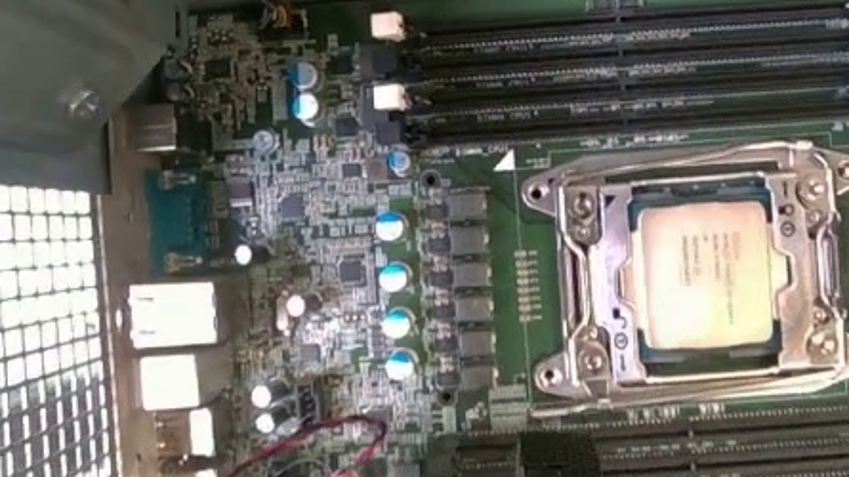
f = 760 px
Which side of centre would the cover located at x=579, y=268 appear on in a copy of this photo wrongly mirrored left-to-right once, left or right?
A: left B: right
A
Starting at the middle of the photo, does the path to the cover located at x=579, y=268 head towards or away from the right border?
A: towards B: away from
A
